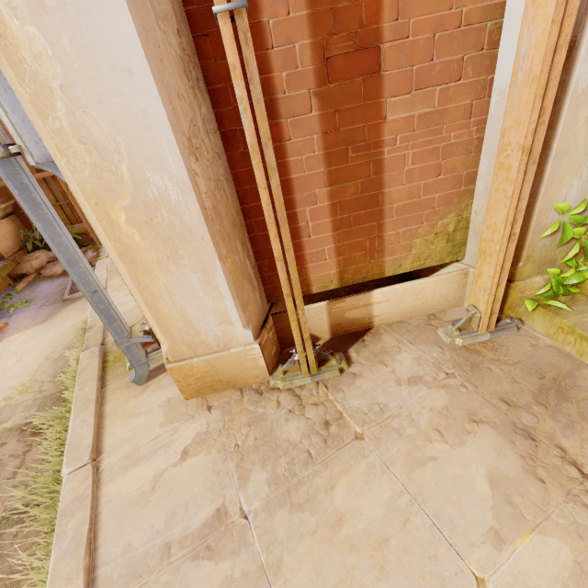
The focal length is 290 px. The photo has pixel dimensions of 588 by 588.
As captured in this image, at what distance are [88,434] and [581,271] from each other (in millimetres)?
3994

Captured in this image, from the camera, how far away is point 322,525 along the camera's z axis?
5.15 ft

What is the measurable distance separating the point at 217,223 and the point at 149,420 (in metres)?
1.68

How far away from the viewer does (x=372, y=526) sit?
5.01 ft

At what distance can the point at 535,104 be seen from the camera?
1.53 m

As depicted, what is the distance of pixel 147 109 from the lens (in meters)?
1.40

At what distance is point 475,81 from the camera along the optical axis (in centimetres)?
188

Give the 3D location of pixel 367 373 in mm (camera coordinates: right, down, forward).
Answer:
(579, 630, 2332)

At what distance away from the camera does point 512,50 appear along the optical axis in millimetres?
1755

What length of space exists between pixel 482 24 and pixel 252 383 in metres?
2.84

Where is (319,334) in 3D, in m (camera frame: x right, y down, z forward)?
(0.23, 0.38, 2.71)

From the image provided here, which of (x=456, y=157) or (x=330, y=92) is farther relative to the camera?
(x=456, y=157)

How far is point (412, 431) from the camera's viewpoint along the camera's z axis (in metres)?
1.90

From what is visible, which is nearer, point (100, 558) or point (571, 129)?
point (100, 558)

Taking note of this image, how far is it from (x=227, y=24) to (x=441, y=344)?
2.47 m

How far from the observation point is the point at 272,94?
1762 millimetres

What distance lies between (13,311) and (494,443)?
6.43m

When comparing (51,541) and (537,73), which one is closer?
(537,73)

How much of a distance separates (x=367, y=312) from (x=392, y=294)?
27cm

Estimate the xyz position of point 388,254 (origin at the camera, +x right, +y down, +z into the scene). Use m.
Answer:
(0.79, -0.33, 2.47)

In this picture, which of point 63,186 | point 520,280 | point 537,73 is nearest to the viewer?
point 537,73

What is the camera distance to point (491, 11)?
67.1 inches

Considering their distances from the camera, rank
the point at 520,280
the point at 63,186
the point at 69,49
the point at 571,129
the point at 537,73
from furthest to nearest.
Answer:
the point at 520,280 → the point at 63,186 → the point at 571,129 → the point at 537,73 → the point at 69,49
